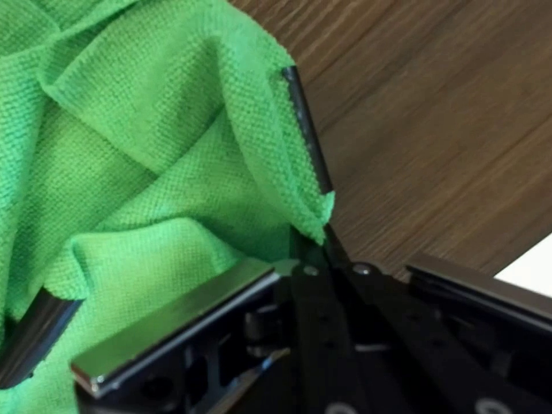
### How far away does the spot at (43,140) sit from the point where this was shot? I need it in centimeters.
15.9 cm.

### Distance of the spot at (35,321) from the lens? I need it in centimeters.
16.3 cm.

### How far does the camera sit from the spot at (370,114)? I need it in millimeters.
202 mm.

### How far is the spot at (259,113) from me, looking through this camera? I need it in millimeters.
145 mm.

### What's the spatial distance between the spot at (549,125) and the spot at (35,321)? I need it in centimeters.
26.1 cm.

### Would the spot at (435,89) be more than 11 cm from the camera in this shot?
Yes.

